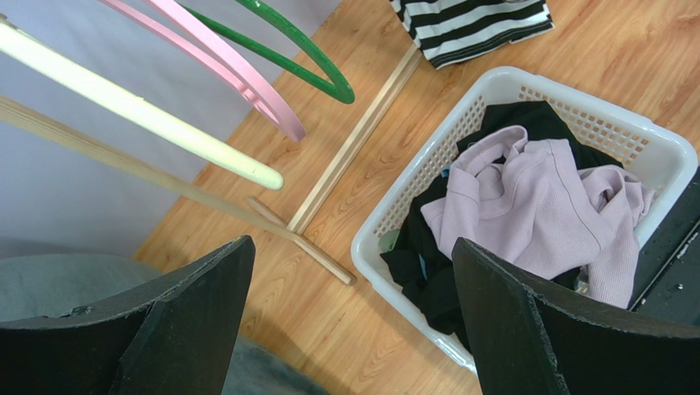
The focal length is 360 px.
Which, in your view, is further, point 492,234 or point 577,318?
point 492,234

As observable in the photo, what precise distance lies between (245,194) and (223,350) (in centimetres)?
62.2

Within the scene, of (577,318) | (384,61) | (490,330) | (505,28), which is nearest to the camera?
(577,318)

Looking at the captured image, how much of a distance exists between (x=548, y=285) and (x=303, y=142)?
637 mm

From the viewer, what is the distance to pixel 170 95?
0.633 meters

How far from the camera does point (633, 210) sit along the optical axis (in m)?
0.370

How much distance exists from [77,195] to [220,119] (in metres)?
0.287

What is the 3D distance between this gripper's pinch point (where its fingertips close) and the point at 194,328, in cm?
7.1

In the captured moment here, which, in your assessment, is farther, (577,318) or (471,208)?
(471,208)

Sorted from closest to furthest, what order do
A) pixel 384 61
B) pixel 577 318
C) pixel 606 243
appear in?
1. pixel 577 318
2. pixel 606 243
3. pixel 384 61

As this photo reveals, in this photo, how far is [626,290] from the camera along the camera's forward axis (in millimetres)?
334

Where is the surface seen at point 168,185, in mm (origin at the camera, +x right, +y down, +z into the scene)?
(-196, -16, 369)

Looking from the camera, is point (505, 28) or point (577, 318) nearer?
point (577, 318)

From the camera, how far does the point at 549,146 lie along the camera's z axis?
39.2 cm

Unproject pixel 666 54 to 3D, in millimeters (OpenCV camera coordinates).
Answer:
(457, -214, 517)

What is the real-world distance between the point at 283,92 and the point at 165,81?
0.229 meters

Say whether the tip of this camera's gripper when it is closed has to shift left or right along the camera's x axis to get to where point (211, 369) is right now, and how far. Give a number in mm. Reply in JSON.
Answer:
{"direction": "left", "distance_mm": 42}

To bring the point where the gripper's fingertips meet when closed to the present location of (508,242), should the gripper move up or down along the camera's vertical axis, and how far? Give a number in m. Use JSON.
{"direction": "down", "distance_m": 0.024}

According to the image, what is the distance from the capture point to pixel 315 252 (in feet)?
1.927

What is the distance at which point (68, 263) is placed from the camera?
0.499 m

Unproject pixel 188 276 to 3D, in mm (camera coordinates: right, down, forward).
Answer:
(-45, 21, 96)

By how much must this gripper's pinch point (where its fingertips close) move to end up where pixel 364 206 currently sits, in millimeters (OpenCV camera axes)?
(16, -9, 460)

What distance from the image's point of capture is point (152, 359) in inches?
2.91

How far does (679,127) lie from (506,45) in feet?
0.915

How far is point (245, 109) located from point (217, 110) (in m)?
0.065

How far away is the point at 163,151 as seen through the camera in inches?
26.90

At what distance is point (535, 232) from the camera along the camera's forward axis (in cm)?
35.7
